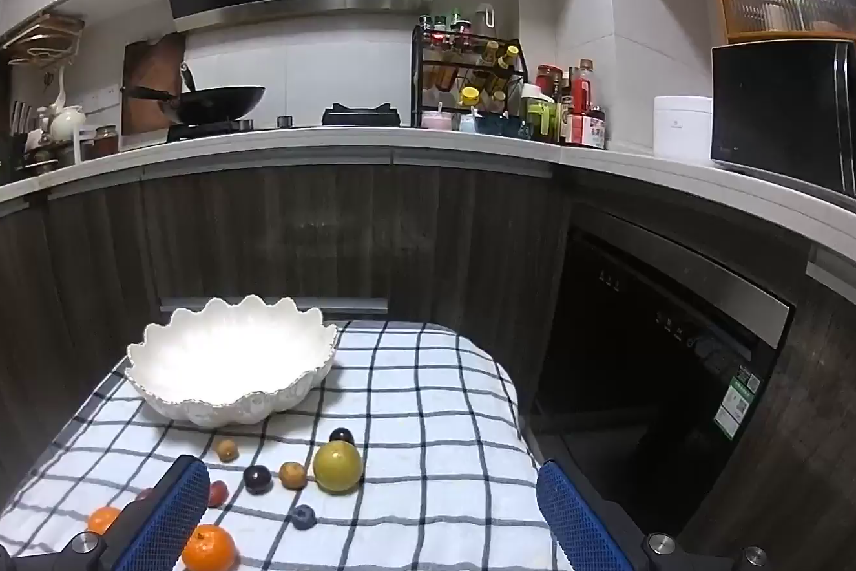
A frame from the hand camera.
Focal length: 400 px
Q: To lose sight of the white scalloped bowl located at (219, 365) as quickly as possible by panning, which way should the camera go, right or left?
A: Right.
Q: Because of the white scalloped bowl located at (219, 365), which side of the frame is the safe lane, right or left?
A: Right.
